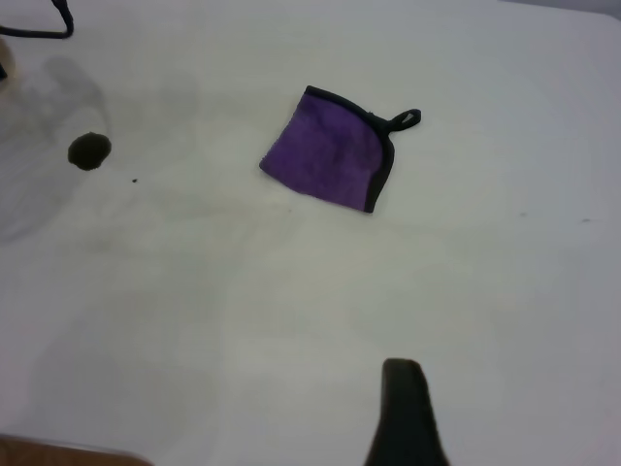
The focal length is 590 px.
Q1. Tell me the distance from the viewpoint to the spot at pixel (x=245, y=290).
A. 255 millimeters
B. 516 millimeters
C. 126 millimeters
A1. B

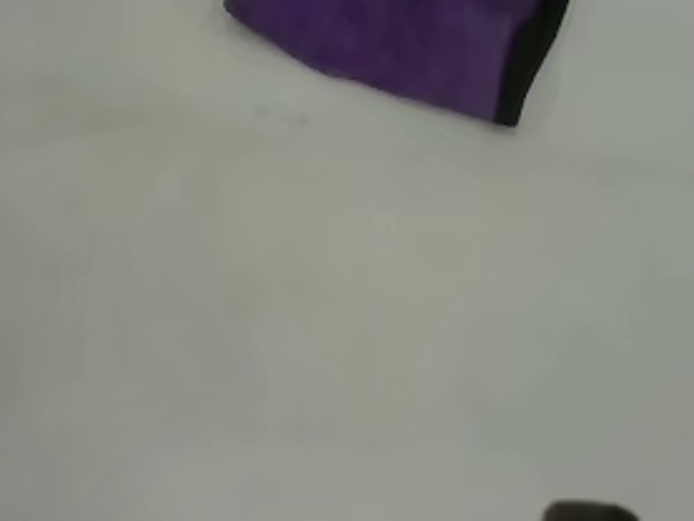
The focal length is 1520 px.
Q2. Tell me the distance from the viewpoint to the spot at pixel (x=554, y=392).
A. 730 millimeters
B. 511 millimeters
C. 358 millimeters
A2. B

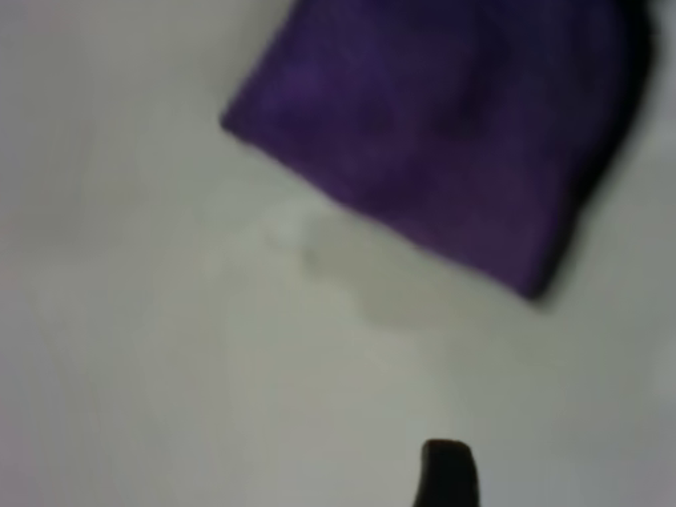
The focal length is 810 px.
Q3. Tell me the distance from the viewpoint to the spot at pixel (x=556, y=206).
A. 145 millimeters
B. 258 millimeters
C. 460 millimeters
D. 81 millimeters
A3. B

